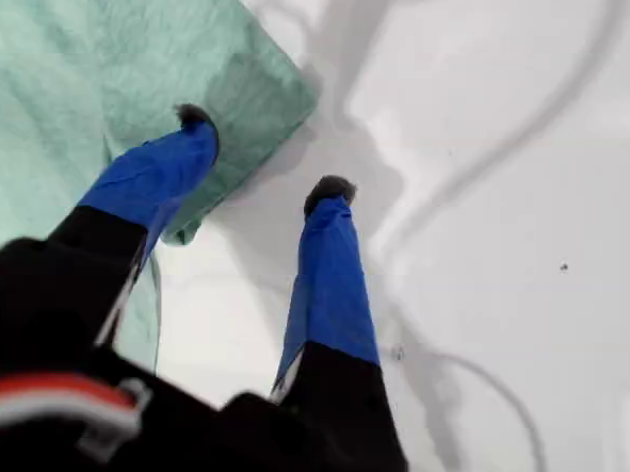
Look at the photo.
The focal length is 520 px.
(1) Can you see whether the spot at pixel (227, 242) or the spot at pixel (587, 437) is farther from the camera?
Solution: spot at pixel (227, 242)
(2) Is it the case that the spot at pixel (397, 316) is closer to the camera than the spot at pixel (491, 194)? Write 1 for yes and 0 for no.
Solution: 0
(3) Depth of the spot at pixel (436, 226) from the viewer? Report lengths in cm. Digits only.
Solution: 21.7
(4) More than 50 cm between the camera and the spot at pixel (459, 273)? Write 1 for yes and 0 for no.
Solution: 0
(5) What depth does the camera see the spot at pixel (424, 407) at? Report lengths in cm. Digits only.
Solution: 24.5
(6) What's the length of the vector from the spot at pixel (227, 242) to the spot at pixel (397, 316)? Report lengths in cm. Digits only.
Solution: 9.0
